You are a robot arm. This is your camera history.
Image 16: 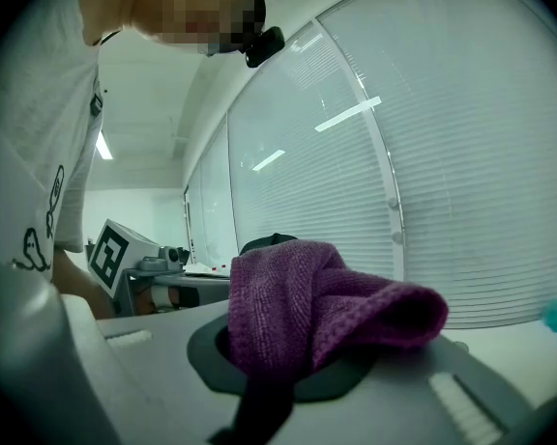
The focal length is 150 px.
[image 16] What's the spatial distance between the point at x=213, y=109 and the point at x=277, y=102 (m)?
Roughly 1.42 m.
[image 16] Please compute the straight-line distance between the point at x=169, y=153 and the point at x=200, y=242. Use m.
Roughly 2.71 m.
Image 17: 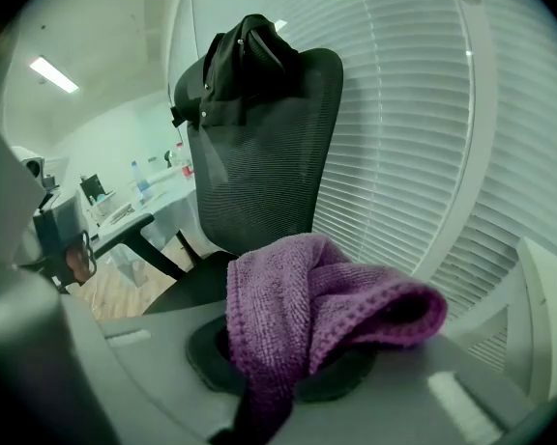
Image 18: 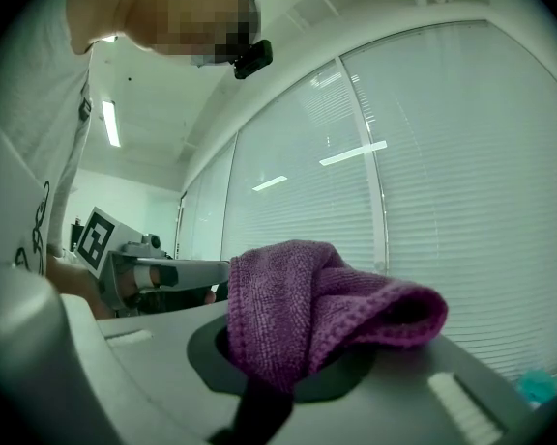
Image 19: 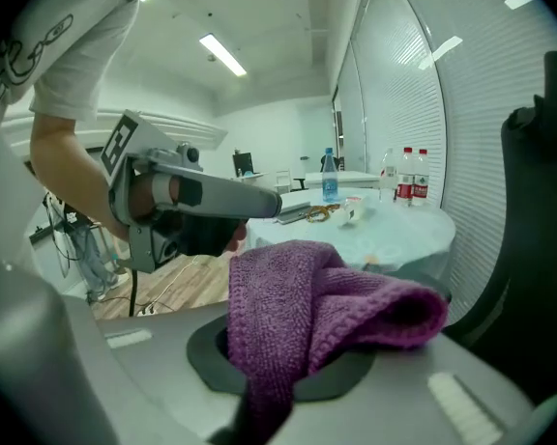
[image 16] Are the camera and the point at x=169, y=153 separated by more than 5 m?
No.
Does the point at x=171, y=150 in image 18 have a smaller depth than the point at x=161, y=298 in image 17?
No.
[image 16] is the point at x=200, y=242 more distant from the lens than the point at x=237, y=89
Yes.
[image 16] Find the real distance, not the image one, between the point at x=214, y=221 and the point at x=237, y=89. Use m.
Roughly 1.43 m.
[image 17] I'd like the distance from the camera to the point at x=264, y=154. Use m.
Roughly 0.30 m.
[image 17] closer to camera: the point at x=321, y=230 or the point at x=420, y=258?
The point at x=420, y=258.
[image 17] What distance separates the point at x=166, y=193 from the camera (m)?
Roughly 0.70 m.
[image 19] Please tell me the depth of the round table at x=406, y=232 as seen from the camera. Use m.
Roughly 0.29 m.
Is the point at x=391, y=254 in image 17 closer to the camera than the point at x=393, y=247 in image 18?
Yes.
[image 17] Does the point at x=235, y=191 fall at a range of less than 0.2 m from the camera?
No.
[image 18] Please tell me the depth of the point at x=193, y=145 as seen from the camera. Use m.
Roughly 2.96 m.
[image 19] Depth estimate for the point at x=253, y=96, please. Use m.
Roughly 2.98 m.
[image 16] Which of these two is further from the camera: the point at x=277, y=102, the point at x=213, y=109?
The point at x=213, y=109.
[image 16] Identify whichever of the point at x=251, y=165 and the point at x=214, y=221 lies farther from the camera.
The point at x=214, y=221.
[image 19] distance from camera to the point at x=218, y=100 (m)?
Roughly 3.15 m.
